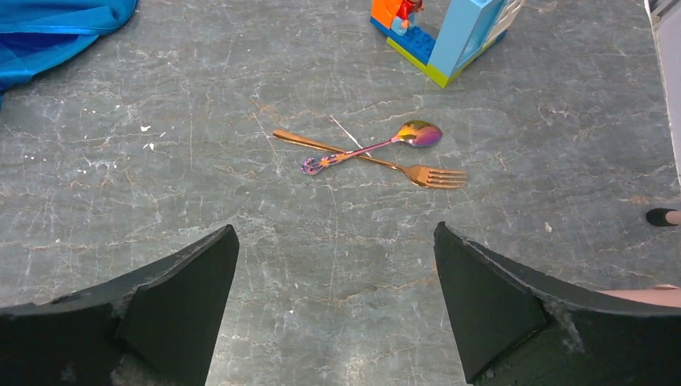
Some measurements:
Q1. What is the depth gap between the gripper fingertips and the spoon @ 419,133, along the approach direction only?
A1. approx. 21.3 cm

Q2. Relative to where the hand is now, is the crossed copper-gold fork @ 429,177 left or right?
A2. right

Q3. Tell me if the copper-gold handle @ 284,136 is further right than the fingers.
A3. nope

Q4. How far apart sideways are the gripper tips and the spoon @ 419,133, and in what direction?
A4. 9.1 cm right

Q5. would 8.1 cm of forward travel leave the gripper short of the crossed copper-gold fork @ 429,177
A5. yep

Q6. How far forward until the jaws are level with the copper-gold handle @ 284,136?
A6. approx. 21.4 cm

